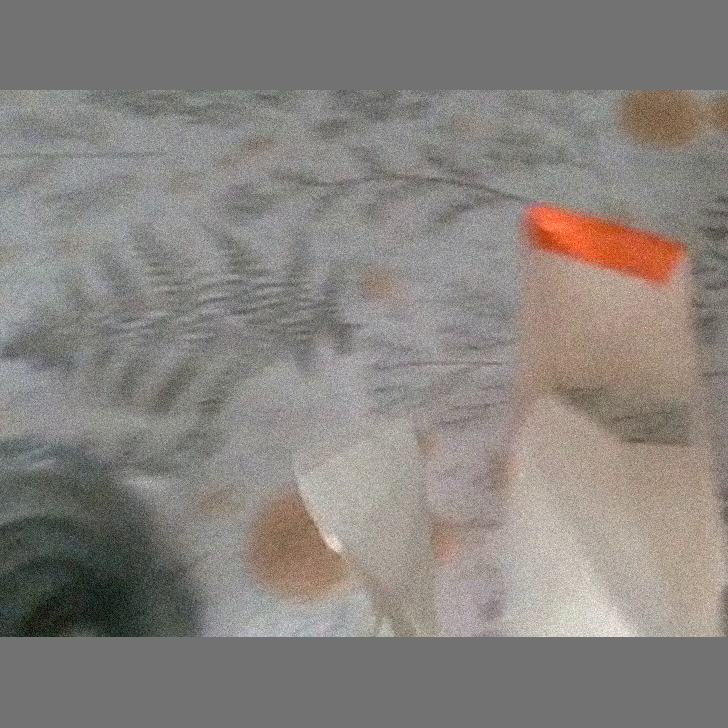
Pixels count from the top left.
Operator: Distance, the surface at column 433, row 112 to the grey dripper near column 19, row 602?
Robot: 29.2cm
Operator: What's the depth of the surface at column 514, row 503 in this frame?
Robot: 30.7cm
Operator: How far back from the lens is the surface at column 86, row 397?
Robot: 44.2cm
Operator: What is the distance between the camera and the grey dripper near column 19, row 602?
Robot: 36.1cm
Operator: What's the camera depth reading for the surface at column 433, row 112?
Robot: 49.7cm
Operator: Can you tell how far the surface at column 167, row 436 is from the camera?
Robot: 43.1cm
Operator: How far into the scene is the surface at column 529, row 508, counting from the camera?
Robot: 30.4cm
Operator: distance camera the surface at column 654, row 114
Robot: 48.8cm
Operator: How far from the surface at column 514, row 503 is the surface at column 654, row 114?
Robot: 26.1cm
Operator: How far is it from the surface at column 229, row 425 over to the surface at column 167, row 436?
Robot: 2.6cm
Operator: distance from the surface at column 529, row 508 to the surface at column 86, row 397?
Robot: 22.0cm
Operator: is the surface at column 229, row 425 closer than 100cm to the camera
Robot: yes
